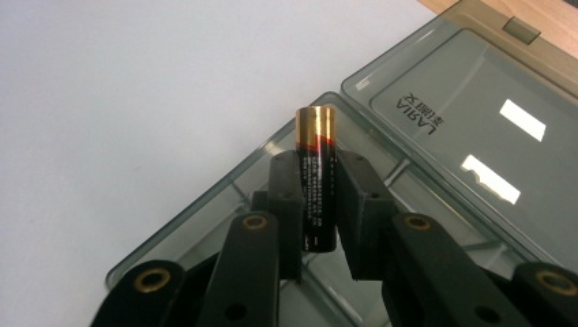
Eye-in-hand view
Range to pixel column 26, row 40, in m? I'd say 0.219 meters.
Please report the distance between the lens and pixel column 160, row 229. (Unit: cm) Pixel column 160, row 229 sits about 16.6 centimeters away.
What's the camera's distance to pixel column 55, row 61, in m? It's 0.210 meters away.
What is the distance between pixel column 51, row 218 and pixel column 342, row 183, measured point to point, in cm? My estimate is 17.6 centimeters.
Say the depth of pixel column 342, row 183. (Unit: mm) Around 90 millimeters.
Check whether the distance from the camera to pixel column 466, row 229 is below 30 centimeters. yes
